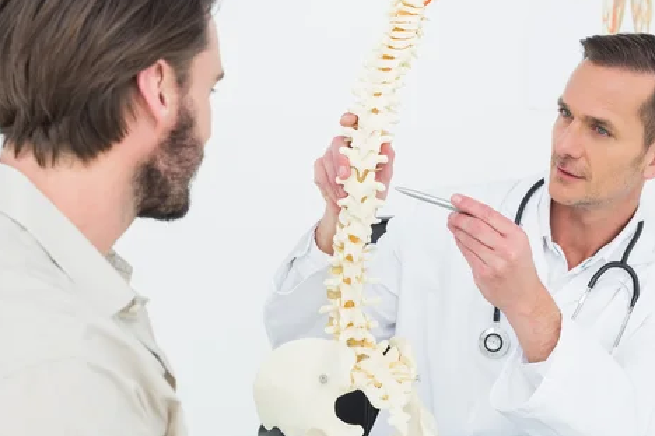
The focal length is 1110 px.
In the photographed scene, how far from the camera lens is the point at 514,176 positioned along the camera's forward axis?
10.4 ft

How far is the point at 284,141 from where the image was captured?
127 inches

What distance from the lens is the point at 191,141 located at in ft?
4.15

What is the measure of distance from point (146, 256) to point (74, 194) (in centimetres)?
214

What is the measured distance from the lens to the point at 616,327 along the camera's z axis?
201cm

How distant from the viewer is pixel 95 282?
3.74ft

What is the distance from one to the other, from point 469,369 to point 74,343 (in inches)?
49.4

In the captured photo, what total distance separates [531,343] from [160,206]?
27.5 inches

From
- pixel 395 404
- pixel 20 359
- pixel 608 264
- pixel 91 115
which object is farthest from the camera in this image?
pixel 608 264

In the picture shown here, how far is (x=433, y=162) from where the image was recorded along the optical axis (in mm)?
3205

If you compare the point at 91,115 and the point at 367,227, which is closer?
the point at 91,115

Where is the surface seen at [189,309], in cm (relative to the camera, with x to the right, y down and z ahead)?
(-41, 27, 333)

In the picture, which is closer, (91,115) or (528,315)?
(91,115)

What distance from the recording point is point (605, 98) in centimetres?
209

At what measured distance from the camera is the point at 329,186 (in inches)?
72.6

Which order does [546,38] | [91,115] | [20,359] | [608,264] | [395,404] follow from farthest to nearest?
[546,38], [608,264], [395,404], [91,115], [20,359]

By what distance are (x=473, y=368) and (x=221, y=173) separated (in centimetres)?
134

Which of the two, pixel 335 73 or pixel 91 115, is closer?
pixel 91 115

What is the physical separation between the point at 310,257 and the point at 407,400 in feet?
1.66

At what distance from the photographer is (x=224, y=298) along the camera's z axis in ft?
10.9

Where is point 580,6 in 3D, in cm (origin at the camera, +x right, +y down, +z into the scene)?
(73, -61, 321)

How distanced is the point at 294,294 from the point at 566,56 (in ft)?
4.98

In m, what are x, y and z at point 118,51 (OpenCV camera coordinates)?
(-0.22, -0.18, 1.17)
